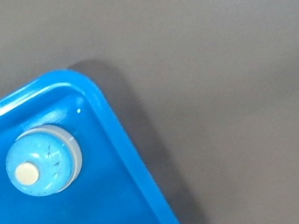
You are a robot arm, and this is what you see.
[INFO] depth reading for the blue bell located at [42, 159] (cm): 28
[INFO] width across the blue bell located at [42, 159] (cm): 6
